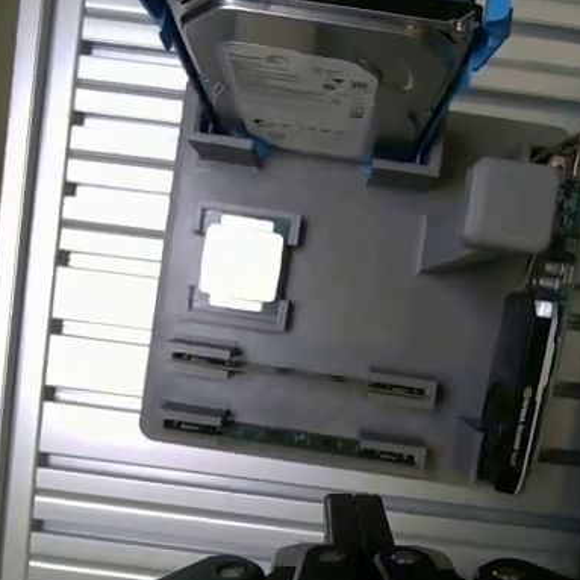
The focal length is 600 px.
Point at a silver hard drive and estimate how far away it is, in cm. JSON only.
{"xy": [315, 71], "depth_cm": 22.2}
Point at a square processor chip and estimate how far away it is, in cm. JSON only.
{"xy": [244, 265], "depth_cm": 32.0}
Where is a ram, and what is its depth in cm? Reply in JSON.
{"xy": [293, 436], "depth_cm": 34.0}
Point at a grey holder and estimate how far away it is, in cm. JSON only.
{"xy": [339, 299], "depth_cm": 33.4}
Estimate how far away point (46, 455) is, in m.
0.355
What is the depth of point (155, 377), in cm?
34.0
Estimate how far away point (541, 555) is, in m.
0.347
